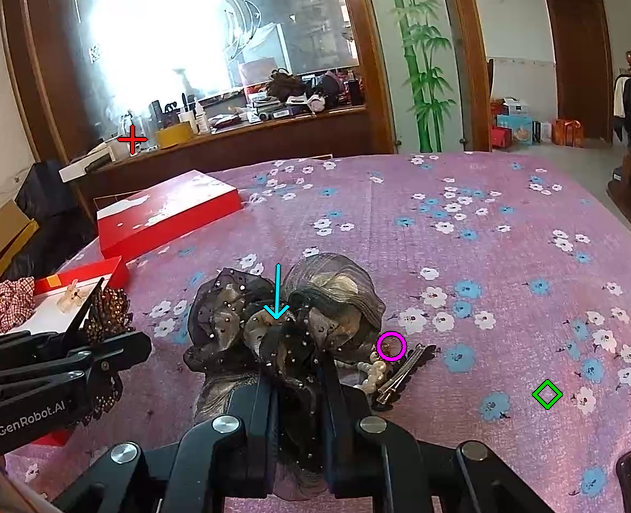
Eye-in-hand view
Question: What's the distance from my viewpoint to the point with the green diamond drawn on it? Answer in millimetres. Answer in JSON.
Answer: {"value_mm": 166}

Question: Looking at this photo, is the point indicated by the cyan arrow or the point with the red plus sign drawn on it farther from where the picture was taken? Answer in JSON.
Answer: {"value": "point with the red plus sign drawn on it"}

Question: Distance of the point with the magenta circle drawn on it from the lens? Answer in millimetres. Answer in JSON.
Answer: {"value_mm": 236}

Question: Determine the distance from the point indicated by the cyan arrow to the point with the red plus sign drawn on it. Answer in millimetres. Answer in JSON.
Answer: {"value_mm": 1040}

